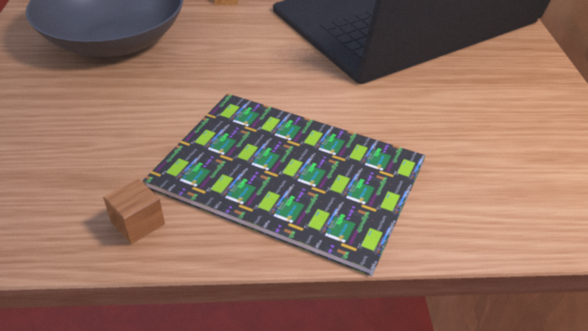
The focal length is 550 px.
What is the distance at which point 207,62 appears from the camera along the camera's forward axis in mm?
693

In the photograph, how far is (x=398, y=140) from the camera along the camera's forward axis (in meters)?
0.59

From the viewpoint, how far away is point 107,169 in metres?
0.55

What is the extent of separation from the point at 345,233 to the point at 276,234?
6.1 cm

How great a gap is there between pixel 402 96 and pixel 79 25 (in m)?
0.44

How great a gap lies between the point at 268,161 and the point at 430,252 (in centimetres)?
17.8

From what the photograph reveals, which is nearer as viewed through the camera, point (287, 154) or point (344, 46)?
point (287, 154)

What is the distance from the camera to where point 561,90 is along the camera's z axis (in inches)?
26.10

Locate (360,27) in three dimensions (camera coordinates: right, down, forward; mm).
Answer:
(89, -185, 738)

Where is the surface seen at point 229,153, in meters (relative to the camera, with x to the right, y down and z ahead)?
(-0.065, -0.012, 0.556)

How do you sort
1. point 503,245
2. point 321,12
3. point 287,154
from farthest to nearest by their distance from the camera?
1. point 321,12
2. point 287,154
3. point 503,245

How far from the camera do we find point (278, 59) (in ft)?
2.30

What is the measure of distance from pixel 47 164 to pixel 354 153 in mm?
308

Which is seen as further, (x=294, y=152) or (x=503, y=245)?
(x=294, y=152)

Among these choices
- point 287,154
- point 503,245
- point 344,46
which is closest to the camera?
point 503,245

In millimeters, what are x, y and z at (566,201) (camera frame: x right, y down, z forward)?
(262, 34, 530)

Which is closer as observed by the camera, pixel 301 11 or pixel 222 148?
pixel 222 148

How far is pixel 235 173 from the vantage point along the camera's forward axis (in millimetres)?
535

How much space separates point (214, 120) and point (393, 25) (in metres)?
0.22

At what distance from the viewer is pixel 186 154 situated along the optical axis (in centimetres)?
55.3

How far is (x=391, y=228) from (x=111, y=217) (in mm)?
247

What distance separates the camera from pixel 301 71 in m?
0.68

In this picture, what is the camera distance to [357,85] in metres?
0.66
